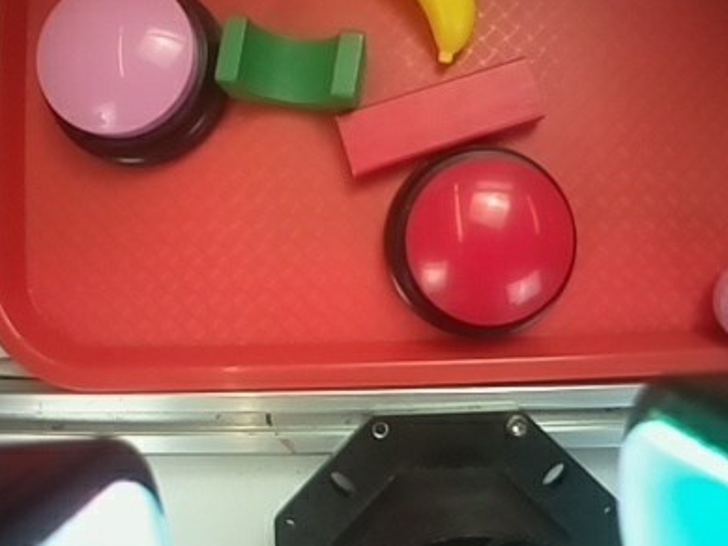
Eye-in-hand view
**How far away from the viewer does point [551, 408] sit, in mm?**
Close to 280 millimeters.

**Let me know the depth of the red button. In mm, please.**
I'd estimate 255 millimeters.

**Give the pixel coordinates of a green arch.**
[292, 64]

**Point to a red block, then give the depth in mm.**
[442, 114], 270 millimeters

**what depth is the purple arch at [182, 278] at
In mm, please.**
I can't tell, because I don't see any purple arch.

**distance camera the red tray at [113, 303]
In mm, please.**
I'd estimate 292 millimeters.

